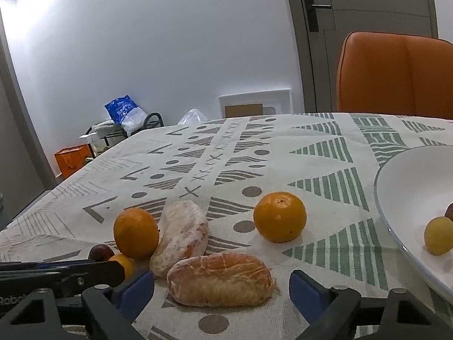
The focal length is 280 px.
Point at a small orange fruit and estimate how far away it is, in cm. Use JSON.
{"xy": [136, 232], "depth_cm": 20.9}
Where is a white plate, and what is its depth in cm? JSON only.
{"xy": [416, 186], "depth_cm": 19.3}
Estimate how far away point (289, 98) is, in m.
1.529
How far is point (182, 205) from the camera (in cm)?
25.2
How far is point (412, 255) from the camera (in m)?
0.119
